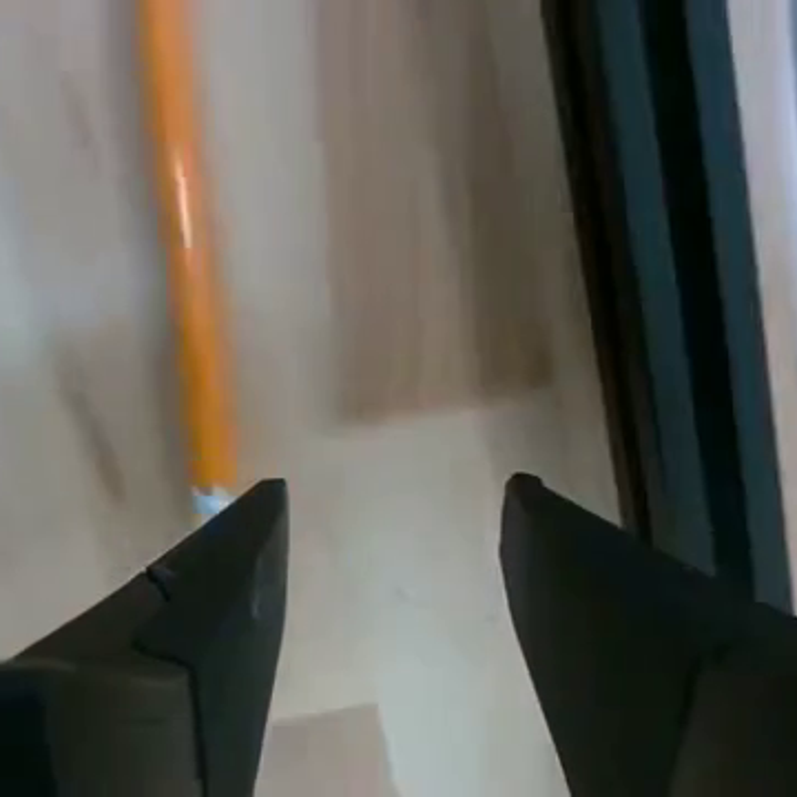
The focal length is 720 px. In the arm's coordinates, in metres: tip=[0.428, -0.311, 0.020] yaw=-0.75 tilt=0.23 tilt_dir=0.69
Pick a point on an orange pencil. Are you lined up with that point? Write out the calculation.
Orange pencil: at (182, 191)
Going straight down, the gripper lands at: (388, 470)
Gap right in the image ~ -0.038 m
Gap up in the image ~ 0.052 m
Image right, in the arm's axes = (cos(yaw), sin(yaw)) = (cos(-0.75), sin(-0.75)) = (0.732, -0.682)
Image up, in the arm's axes = (-sin(yaw), cos(yaw)) = (0.682, 0.732)
Move = gap right * image right + gap up * image up = -0.038 * (0.732, -0.682) + 0.052 * (0.682, 0.732) = (0.008, 0.064) m
Goal = tip + move = (0.428, -0.311) + (0.008, 0.064) = (0.436, -0.247) m
Length of the move = sqrt(0.008**2 + 0.064**2) = 0.064 m
Lined up (within 0.02 m)? 0.064 >= 0.02, so no
